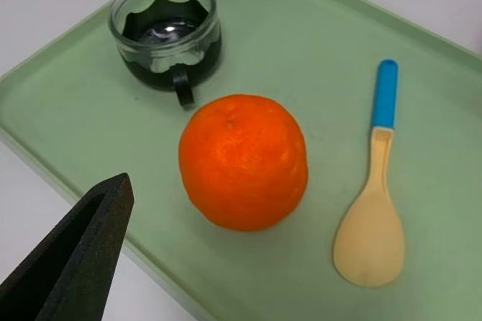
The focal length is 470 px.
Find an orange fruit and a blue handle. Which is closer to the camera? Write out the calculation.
Orange fruit: pixel (244, 168), depth ≈ 23.6 cm
Blue handle: pixel (388, 70), depth ≈ 33.9 cm
Compare the depths: 23.6 < 33.9
Answer: orange fruit
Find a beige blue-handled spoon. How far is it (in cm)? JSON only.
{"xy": [368, 252], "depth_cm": 27.2}
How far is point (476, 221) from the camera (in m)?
0.288
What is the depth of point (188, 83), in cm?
31.1
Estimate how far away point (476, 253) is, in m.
0.277
